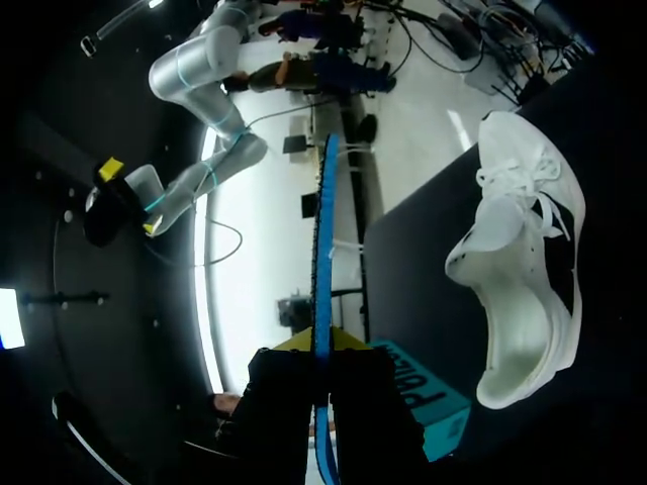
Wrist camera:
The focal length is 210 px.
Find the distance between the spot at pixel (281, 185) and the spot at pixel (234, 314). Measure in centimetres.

Best guess: 213.6 cm.

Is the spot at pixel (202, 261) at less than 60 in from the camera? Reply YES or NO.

NO

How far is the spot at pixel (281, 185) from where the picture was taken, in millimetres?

Close to 3218 mm.

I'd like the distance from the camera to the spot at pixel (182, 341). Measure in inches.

It's 103.5 in away.

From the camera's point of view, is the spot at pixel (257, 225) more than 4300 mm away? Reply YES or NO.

NO

